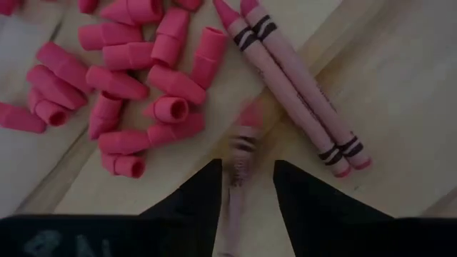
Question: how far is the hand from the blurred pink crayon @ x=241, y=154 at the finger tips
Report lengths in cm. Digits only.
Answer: 1.1

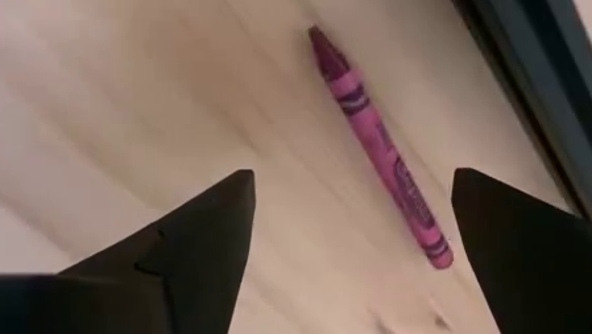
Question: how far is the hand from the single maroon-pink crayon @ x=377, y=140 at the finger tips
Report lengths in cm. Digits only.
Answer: 1.2

